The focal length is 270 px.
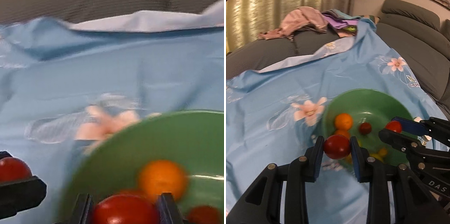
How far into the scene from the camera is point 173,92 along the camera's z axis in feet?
1.266

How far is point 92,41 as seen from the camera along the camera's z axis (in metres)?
0.568

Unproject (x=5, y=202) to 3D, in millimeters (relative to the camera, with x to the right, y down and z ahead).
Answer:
(-53, 44, 119)

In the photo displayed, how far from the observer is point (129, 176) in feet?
0.823

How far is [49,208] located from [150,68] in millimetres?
290

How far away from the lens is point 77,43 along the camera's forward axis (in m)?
0.569

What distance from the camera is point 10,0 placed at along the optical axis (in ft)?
1.842

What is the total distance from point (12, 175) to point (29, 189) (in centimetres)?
1.8

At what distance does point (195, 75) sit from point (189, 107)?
0.056 meters

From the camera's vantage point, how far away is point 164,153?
0.831 feet

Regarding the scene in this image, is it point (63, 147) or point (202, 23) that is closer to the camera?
point (63, 147)

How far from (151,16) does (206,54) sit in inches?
5.90

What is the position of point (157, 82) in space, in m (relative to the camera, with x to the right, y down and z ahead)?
(0.072, -0.047, 0.415)

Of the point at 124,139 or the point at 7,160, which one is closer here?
the point at 7,160

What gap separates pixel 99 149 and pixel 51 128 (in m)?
0.136

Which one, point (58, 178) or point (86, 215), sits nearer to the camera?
point (86, 215)

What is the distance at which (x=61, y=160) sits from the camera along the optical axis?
32.2 centimetres

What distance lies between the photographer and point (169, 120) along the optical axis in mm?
242

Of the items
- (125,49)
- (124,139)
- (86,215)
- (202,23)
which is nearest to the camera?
(86,215)

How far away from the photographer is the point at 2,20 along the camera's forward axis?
550 mm

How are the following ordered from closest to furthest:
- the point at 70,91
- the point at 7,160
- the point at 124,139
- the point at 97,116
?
the point at 7,160 < the point at 124,139 < the point at 97,116 < the point at 70,91

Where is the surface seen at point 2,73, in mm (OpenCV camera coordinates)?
(-255, -94, 576)

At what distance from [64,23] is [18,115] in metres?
0.247
